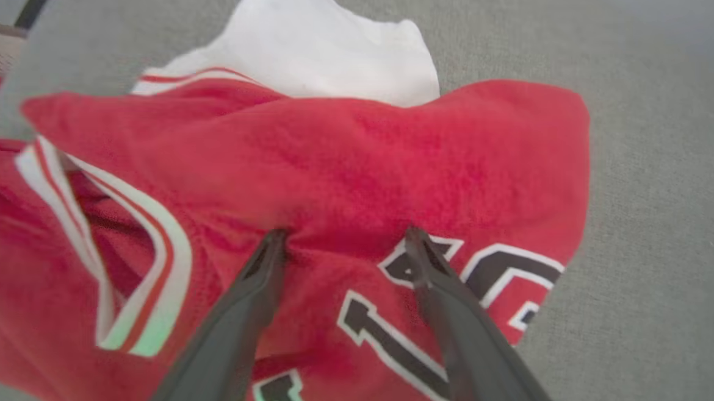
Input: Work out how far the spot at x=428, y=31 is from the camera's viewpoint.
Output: 20.2 cm
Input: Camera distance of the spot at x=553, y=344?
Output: 16.8 cm
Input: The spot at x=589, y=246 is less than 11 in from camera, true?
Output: yep
